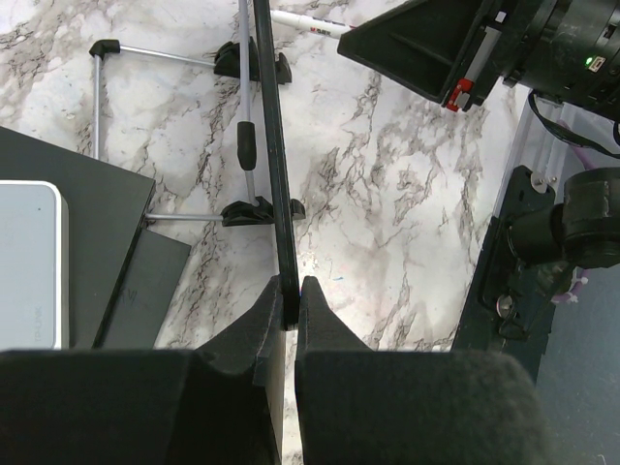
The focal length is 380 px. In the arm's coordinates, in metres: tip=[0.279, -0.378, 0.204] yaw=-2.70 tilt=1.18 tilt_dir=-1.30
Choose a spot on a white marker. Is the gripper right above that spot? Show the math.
White marker: pixel (332, 29)
Going straight down, the gripper lands at: (220, 315)
Error right in the picture: about 0.041 m
Error up in the picture: about 0.183 m
Picture right, in the arm's axes = (cos(yaw), sin(yaw)) = (cos(-2.70), sin(-2.70)) = (-0.904, -0.427)
Picture up, in the arm's axes = (-sin(yaw), cos(yaw)) = (0.427, -0.904)
Move = error right * picture right + error up * picture up = 0.041 * (-0.904, -0.427) + 0.183 * (0.427, -0.904) = (0.041, -0.183) m
New position = tip + move = (0.279, -0.378) + (0.041, -0.183) = (0.320, -0.561) m
Distance to move = sqrt(0.041^2 + (-0.183)^2) = 0.188 m
Lined up (within 0.02 m)? 0.188 >= 0.02, so no
